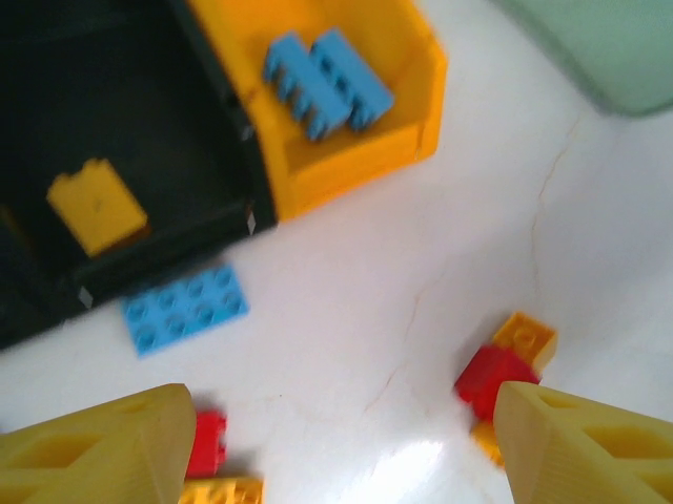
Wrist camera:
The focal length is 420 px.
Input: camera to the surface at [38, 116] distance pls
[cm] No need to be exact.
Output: 24 centimetres.
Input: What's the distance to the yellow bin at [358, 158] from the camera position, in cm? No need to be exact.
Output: 25 centimetres.
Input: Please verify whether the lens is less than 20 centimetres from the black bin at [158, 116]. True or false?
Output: False.
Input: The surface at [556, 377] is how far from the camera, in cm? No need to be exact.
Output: 31 centimetres.
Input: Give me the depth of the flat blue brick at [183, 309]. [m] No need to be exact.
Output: 0.23 metres.
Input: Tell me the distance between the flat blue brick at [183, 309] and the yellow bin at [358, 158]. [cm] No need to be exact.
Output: 13 centimetres.
